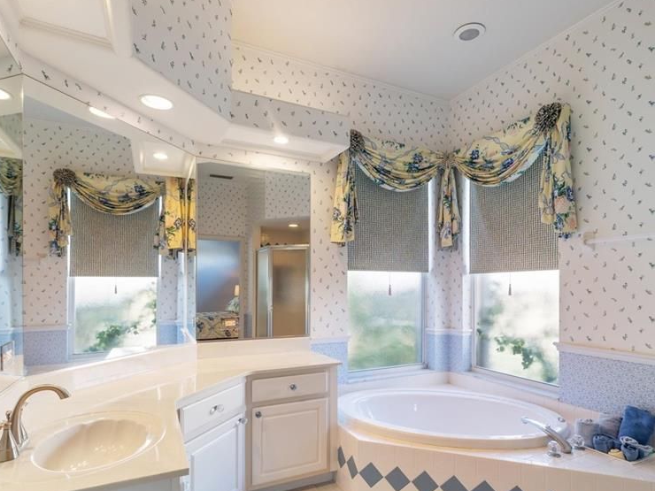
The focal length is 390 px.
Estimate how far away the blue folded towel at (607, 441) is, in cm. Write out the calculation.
Edge pixels: (591, 443), (619, 443)
Actual span ~ 14.9 cm
Span in the image = 619 - 591 = 28 px
Depth = focal length * actual span / span in the image = 390 * 14.9 / 28 = 207.5 cm
